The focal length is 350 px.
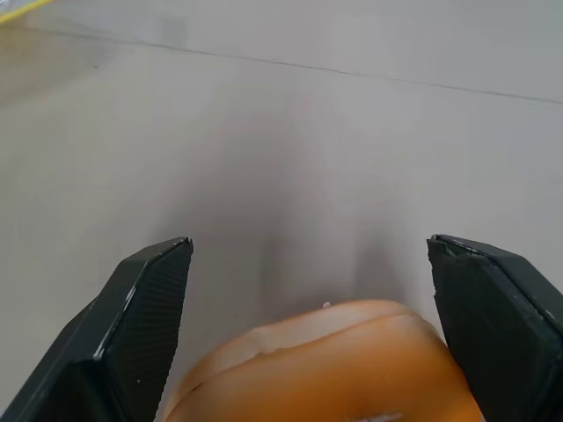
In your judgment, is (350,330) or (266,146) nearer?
(350,330)

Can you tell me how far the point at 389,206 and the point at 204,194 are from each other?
75 millimetres

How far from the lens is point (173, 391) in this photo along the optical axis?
0.082 meters

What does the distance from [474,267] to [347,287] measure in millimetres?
54

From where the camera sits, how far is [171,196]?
0.139 metres

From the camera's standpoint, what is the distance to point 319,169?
0.152 m

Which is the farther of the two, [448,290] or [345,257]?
[345,257]

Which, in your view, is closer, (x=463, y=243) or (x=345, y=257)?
(x=463, y=243)

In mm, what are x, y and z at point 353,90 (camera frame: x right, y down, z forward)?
(40, -64, 184)

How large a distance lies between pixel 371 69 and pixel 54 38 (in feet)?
0.580

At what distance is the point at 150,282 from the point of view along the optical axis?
7.2 cm

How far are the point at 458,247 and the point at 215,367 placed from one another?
0.207 feet

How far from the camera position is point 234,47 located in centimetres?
19.7

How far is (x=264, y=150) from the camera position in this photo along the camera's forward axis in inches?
6.15

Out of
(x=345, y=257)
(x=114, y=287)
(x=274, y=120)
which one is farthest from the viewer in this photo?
(x=274, y=120)

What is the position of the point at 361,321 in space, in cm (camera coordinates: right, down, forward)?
(2.0, 2.6, 8.2)

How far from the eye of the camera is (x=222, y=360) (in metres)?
0.079

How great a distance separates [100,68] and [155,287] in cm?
15.5

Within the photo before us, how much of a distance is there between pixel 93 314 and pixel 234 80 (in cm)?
14.8

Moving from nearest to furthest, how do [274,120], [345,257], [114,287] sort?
[114,287] → [345,257] → [274,120]

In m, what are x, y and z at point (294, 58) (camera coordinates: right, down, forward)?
(0.009, -0.086, 0.196)

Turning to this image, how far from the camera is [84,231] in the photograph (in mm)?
127

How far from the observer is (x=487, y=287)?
0.069m
